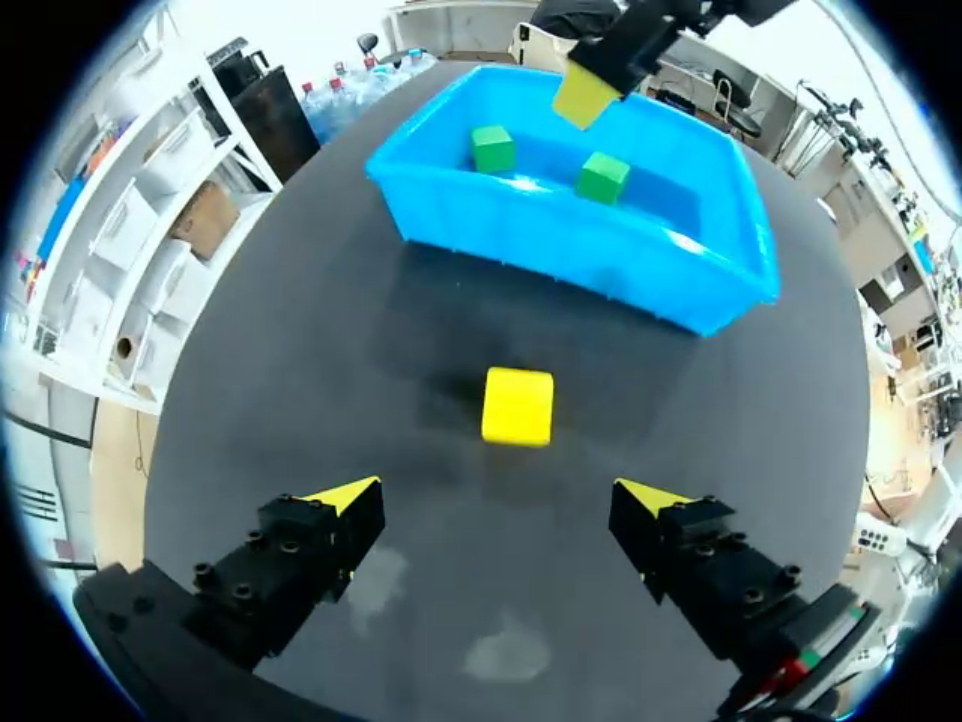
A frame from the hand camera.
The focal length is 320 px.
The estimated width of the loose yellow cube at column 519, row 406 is 3.0 centimeters.
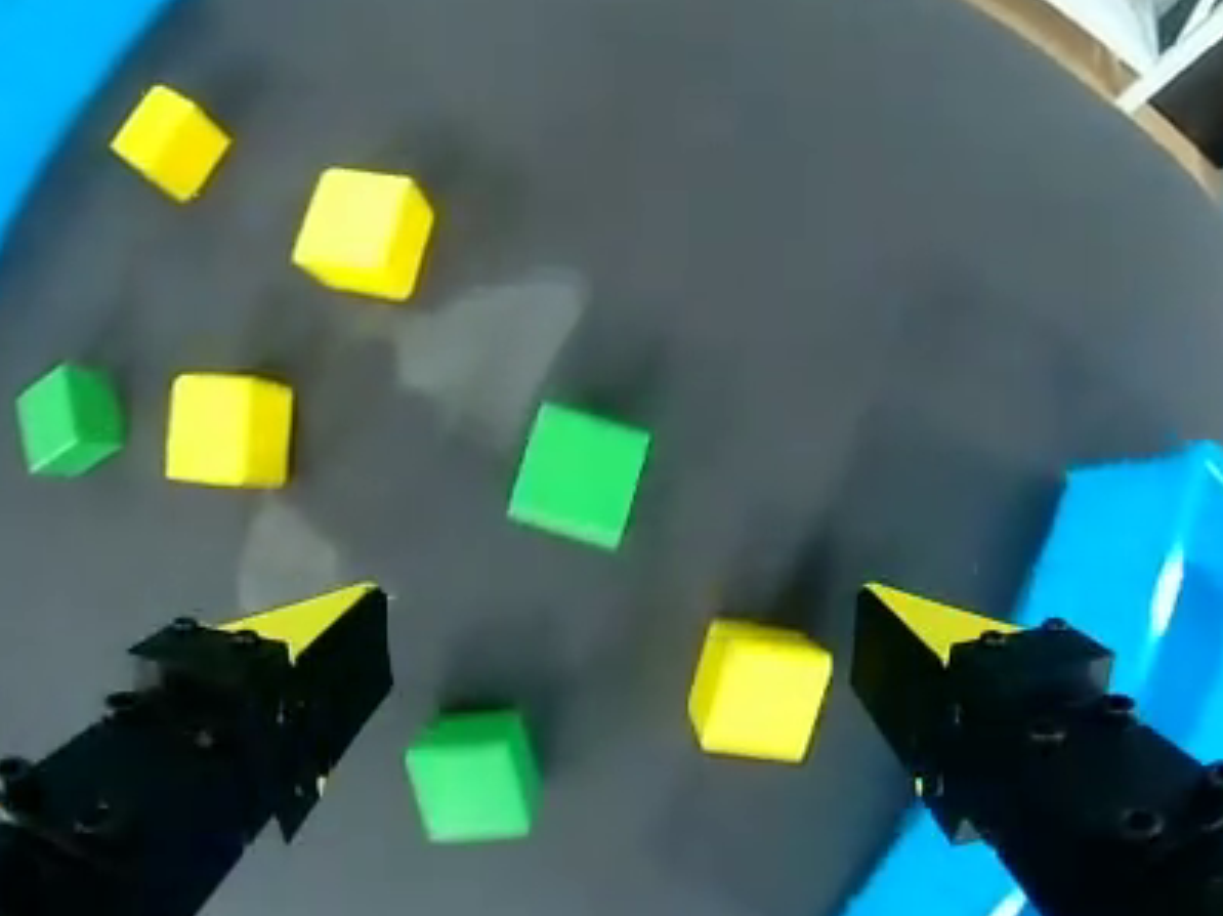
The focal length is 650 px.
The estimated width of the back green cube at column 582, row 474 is 2.9 centimeters.
